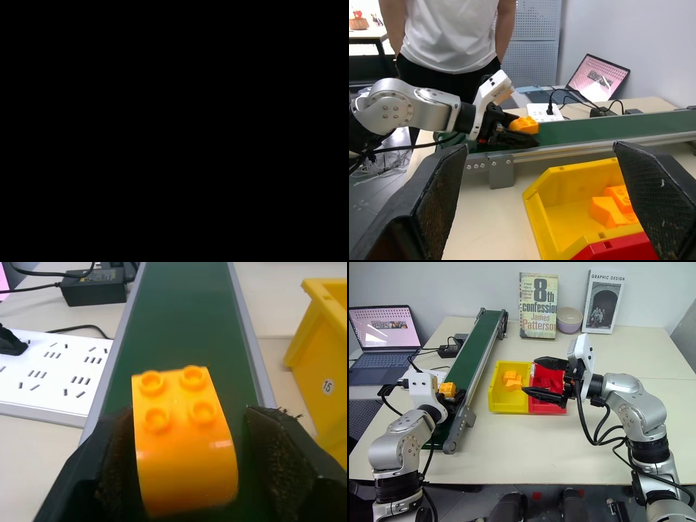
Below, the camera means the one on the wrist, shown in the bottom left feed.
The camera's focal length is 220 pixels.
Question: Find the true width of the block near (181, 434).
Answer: 33 mm

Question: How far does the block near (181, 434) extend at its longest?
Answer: 54 mm

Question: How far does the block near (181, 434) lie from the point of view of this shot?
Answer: 74 mm

